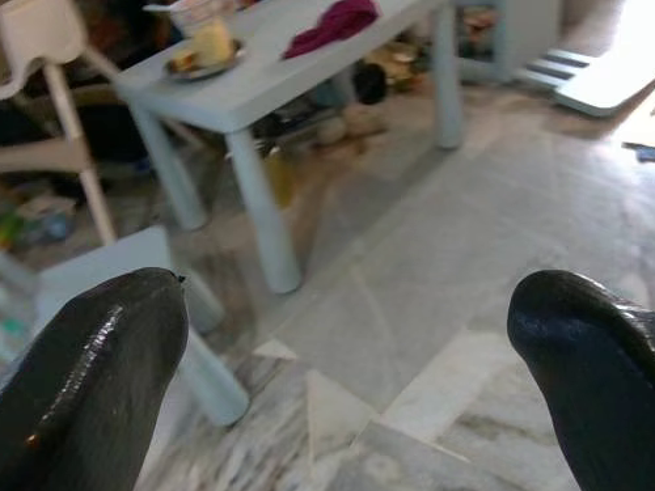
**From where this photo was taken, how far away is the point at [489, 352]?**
100 centimeters.

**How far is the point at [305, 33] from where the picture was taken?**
109 centimeters.

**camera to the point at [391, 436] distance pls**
91 centimeters.

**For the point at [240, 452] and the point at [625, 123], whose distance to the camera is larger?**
The point at [625, 123].

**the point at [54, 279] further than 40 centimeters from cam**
Yes.

